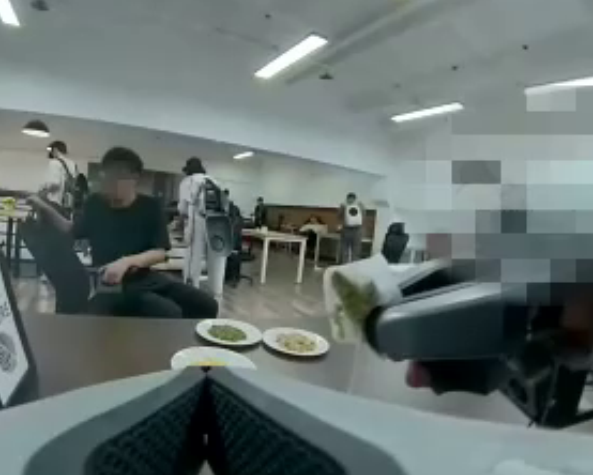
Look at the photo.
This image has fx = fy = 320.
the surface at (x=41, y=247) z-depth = 4.4 feet
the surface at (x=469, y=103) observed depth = 17.7 feet
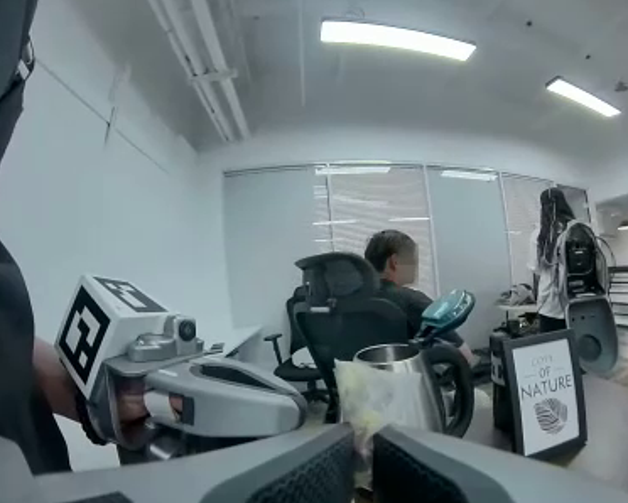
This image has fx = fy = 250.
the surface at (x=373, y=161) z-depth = 9.3 feet
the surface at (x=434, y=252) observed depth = 8.7 feet
